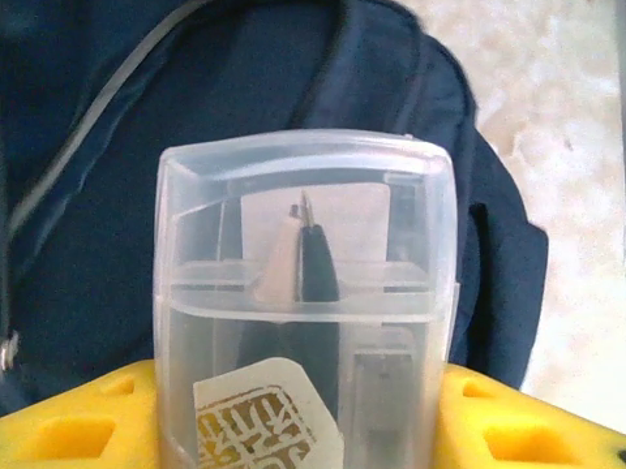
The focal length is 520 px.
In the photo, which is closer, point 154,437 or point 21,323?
point 154,437

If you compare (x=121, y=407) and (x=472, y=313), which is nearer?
(x=121, y=407)

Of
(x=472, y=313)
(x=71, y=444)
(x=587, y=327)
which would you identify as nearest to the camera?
(x=71, y=444)

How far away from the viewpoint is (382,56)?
221 millimetres

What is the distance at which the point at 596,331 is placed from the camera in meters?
0.279

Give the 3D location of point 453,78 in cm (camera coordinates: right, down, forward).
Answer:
(6.7, -7.5, 24.4)

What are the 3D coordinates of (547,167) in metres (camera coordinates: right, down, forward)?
(0.150, -0.043, 0.332)

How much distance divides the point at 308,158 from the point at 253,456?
4.4 cm

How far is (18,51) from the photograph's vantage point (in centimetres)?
18.2

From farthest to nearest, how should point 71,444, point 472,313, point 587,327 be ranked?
point 587,327, point 472,313, point 71,444

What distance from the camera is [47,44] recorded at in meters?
0.196

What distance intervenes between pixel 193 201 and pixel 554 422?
0.197 feet

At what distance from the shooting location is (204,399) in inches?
2.94

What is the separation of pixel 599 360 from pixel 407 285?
0.796 feet

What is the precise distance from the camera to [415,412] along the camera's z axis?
7.6cm

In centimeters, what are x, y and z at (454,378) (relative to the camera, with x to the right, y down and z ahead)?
(2.2, 2.2, 8.2)

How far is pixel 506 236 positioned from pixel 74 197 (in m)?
0.215

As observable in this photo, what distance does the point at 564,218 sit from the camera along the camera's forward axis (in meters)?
0.313

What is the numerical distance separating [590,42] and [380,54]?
240 mm

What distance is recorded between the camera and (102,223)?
25.1 cm

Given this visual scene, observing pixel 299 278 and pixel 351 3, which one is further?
pixel 351 3

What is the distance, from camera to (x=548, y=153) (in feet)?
1.106

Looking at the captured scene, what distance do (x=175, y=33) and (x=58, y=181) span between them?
10.2 centimetres
